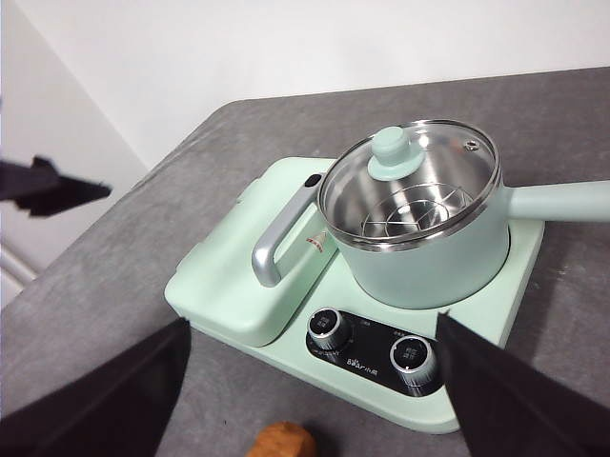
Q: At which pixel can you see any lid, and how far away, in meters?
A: [449, 171], 0.381 meters
